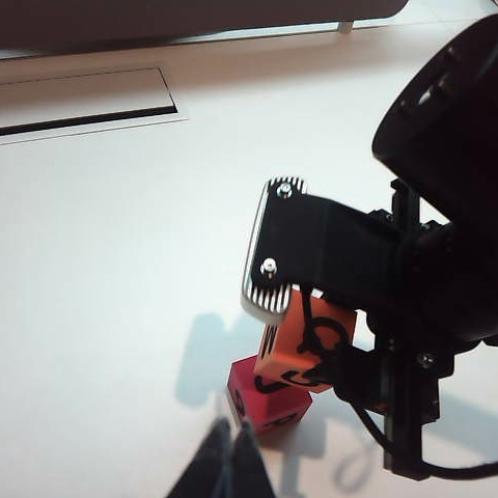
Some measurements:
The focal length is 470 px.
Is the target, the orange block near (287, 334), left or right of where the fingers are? That's right.
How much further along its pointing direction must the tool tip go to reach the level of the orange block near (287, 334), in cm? The orange block near (287, 334): 17.2 cm.
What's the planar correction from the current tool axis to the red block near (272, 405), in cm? Go 0.2 cm right and 20.8 cm down.
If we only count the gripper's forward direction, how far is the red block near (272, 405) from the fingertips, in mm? That'd be 201 mm.
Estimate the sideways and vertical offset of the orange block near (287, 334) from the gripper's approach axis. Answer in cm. You'd move 1.3 cm right and 11.3 cm down.
